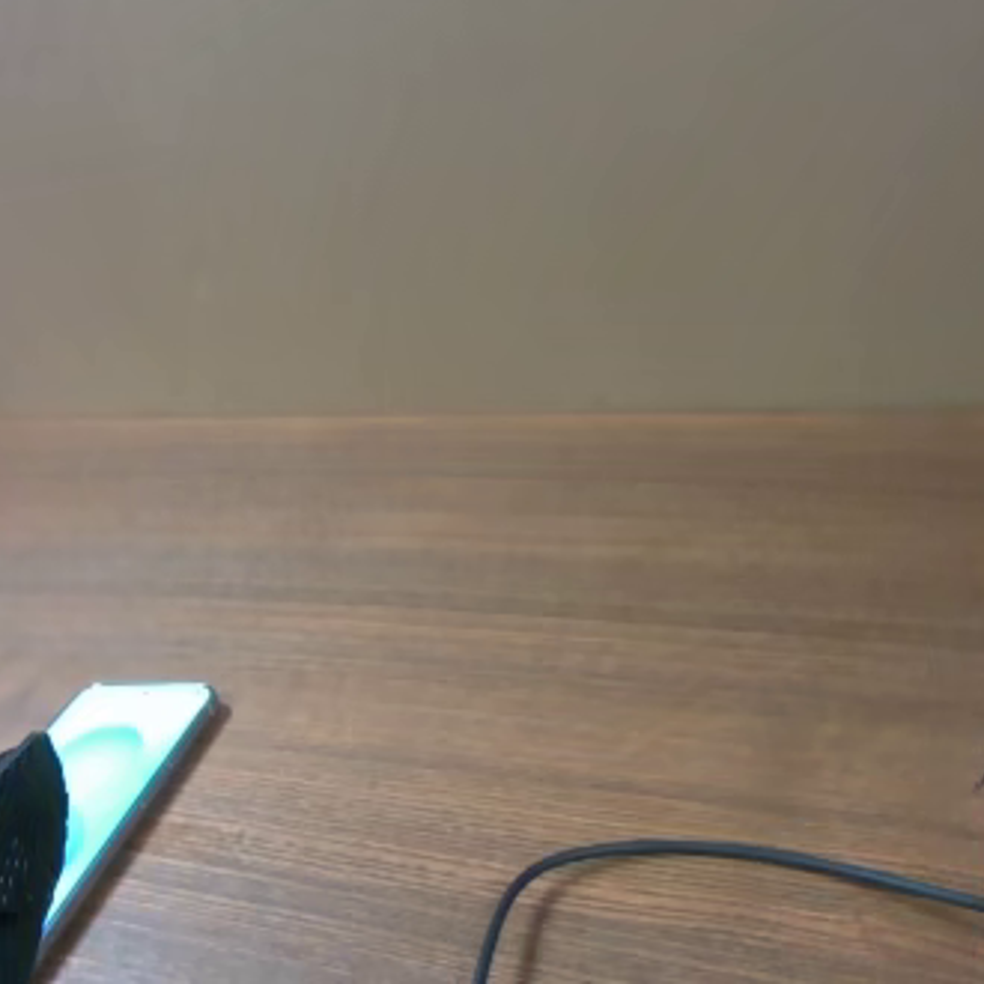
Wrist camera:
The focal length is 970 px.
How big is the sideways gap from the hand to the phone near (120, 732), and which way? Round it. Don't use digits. Left seventeen centimetres
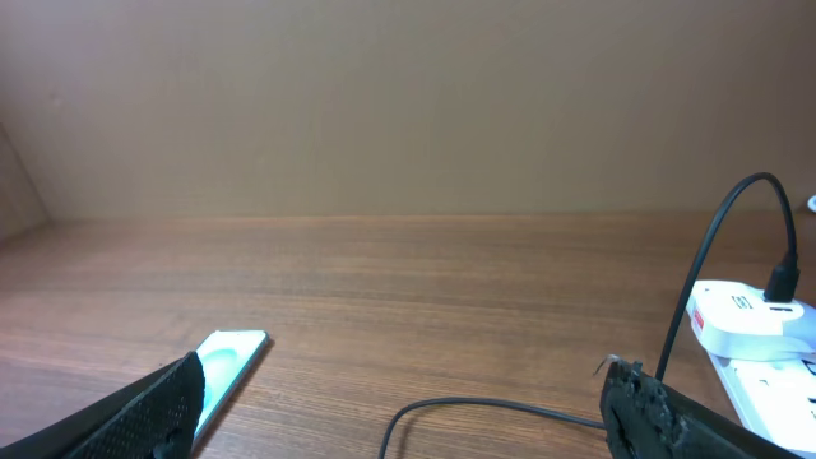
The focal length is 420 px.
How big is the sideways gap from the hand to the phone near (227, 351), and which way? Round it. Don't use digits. Left seventeen centimetres
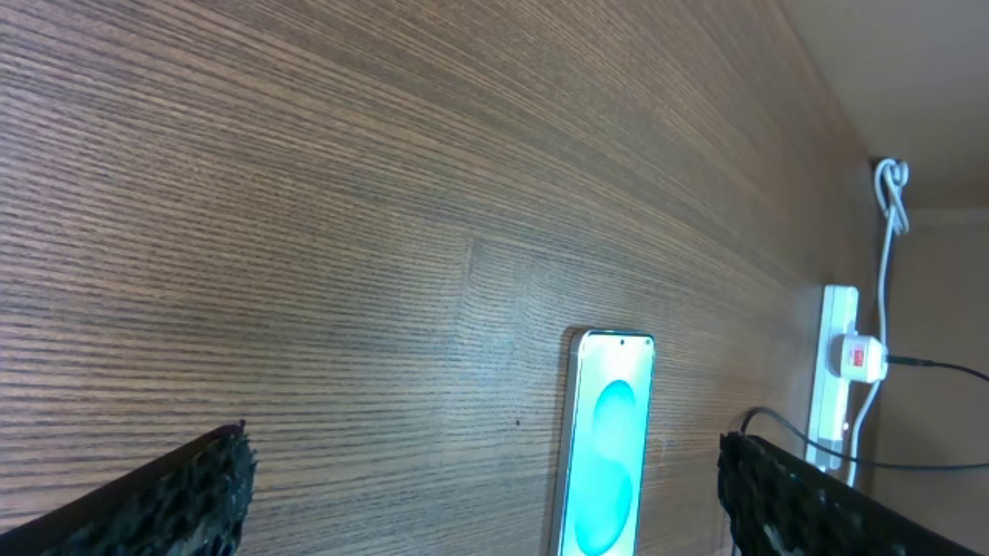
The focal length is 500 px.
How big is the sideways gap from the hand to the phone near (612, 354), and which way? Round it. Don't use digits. Right six centimetres
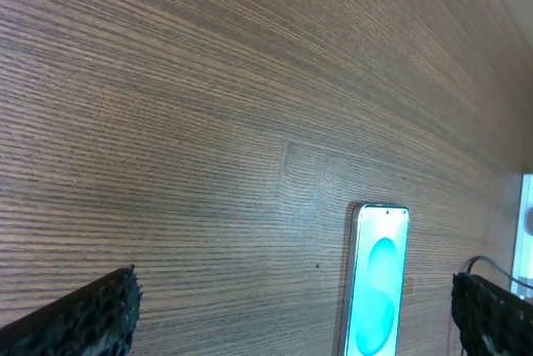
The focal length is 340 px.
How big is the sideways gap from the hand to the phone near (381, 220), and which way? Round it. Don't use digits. Right six centimetres
